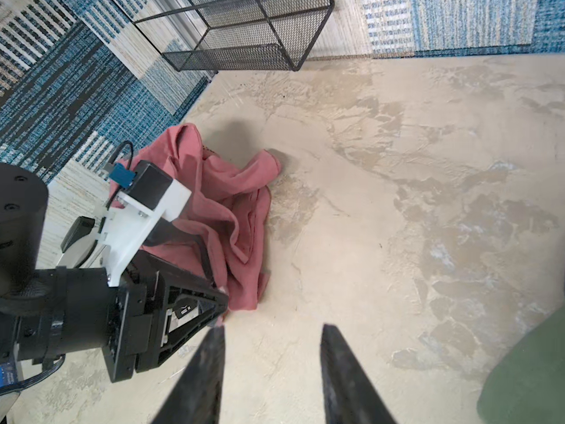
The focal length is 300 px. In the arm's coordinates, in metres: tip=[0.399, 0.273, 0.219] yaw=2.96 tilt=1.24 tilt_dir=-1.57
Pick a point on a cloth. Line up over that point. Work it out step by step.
Cloth: pixel (225, 212)
Spot straight below the gripper: (393, 410)
Offset right in the image: about -0.132 m
Offset up in the image: about 0.179 m
Image right, in the arm's axes = (cos(yaw), sin(yaw)) = (cos(2.96), sin(2.96)) = (-0.984, 0.181)
Image up, in the arm's axes = (-sin(yaw), cos(yaw)) = (-0.181, -0.984)
Move = offset right * image right + offset up * image up = -0.132 * (-0.984, 0.181) + 0.179 * (-0.181, -0.984) = (0.097, -0.200) m
Target = tip + move = (0.399, 0.273) + (0.097, -0.200) = (0.496, 0.073) m
Length of the move = sqrt(0.097^2 + (-0.200)^2) = 0.222 m
Lined up already (within 0.02 m)? 0.222 >= 0.02, so no
